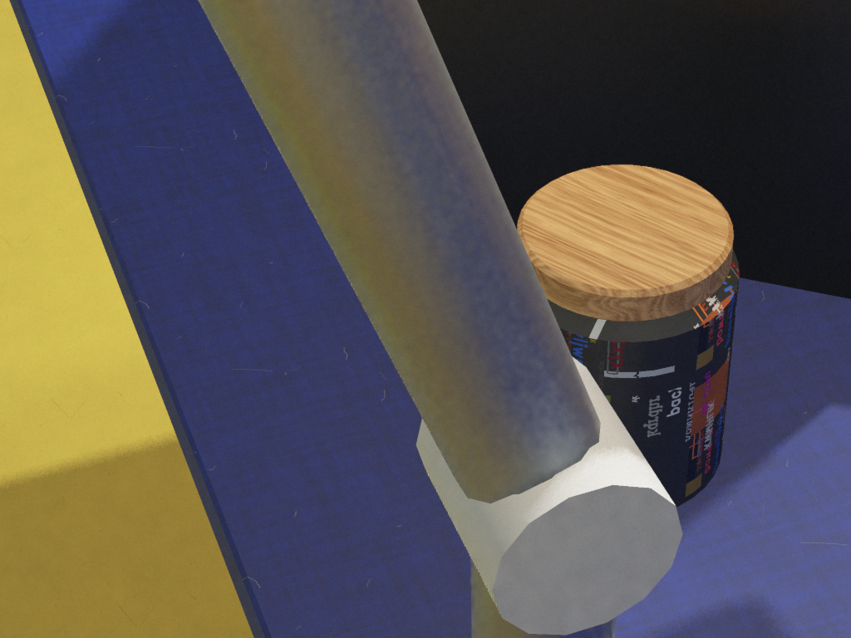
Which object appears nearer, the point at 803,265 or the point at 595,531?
the point at 595,531

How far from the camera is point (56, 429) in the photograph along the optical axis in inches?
70.14

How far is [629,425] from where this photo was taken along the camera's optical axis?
733 mm

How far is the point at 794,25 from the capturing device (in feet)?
2.612

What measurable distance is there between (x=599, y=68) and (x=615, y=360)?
0.178 meters

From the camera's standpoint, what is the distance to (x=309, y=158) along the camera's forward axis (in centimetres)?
45.0

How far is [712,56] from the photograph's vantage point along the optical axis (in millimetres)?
818

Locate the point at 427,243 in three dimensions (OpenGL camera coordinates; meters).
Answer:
(0.001, 0.018, -0.468)

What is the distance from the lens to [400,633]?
731 millimetres

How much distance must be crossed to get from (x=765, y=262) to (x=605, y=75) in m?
0.115

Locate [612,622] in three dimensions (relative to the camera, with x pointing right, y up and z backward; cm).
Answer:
(5.8, -9.3, -60.1)

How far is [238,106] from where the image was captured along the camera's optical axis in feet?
3.291

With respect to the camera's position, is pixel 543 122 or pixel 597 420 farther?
pixel 543 122

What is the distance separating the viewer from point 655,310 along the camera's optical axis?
2.303 ft

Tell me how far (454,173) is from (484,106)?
1.370 ft

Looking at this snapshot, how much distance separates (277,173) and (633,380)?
0.297 meters

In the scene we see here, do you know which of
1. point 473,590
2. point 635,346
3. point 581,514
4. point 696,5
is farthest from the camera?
point 696,5
